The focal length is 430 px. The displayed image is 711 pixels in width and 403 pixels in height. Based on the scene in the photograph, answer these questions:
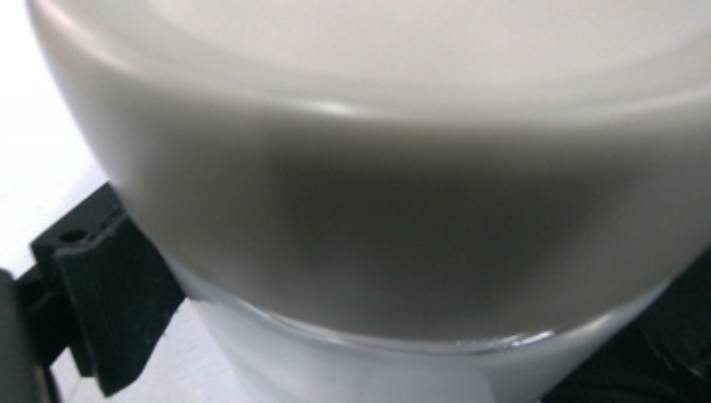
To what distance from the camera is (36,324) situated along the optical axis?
0.067 meters

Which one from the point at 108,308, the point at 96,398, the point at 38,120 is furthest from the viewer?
the point at 38,120

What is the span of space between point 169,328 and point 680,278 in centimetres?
19.7

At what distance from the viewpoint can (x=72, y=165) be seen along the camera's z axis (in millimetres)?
258

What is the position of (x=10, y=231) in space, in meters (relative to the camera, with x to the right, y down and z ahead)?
(-0.180, 0.016, 0.227)

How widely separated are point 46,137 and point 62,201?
0.058 m

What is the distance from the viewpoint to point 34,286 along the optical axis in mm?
72

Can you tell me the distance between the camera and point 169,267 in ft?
0.285

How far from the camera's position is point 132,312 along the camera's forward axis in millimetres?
78

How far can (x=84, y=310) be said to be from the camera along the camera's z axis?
0.231ft

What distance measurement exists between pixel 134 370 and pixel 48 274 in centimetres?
2.3

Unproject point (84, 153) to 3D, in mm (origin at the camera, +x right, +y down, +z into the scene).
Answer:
(-165, -29, 265)

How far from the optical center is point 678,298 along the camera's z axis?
7.5 cm

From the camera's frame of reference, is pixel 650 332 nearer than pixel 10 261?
Yes

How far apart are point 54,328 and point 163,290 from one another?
20 mm

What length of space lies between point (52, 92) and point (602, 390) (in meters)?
0.373

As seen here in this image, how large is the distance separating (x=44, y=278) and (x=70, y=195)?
0.205m

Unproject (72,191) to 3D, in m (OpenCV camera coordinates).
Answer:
(-0.160, -0.006, 0.246)

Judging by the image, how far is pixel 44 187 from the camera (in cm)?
24.6

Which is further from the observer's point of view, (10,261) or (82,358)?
(10,261)

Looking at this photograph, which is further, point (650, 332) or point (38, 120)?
point (38, 120)

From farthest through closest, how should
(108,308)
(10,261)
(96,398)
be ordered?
(10,261)
(96,398)
(108,308)

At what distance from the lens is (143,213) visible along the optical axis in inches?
3.27
